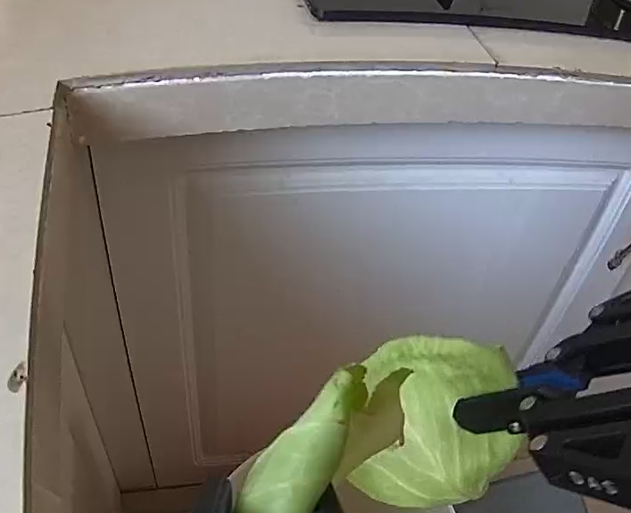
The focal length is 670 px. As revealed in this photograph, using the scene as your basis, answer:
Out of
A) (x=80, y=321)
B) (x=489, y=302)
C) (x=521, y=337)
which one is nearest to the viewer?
(x=80, y=321)

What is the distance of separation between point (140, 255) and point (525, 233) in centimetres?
37.8

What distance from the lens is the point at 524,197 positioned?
2.025 ft

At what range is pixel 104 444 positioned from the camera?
0.827 m

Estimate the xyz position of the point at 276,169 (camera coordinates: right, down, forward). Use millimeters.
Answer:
(-31, -71, 540)

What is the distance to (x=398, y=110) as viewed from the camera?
0.462 metres

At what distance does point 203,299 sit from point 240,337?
8.0 cm

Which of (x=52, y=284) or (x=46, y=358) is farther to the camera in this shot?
(x=52, y=284)

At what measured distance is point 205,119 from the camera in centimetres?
43.4

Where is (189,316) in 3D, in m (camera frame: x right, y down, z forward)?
(-0.127, 0.059, 0.662)

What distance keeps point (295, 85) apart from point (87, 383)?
0.454 meters

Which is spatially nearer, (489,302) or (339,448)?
(339,448)

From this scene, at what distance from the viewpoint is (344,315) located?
0.707 metres

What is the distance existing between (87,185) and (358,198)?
0.231m

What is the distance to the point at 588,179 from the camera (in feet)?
2.009

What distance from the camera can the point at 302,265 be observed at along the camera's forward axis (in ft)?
2.081

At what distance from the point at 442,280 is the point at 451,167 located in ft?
0.516

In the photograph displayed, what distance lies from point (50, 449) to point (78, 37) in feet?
0.965

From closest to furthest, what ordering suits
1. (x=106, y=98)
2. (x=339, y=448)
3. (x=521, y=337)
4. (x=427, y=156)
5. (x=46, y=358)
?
1. (x=339, y=448)
2. (x=46, y=358)
3. (x=106, y=98)
4. (x=427, y=156)
5. (x=521, y=337)

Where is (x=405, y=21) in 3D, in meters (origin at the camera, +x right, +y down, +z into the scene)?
(0.068, -0.176, 0.474)

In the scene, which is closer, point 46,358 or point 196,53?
point 46,358

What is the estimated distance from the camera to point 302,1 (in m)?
0.483

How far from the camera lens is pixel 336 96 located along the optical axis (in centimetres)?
44.3
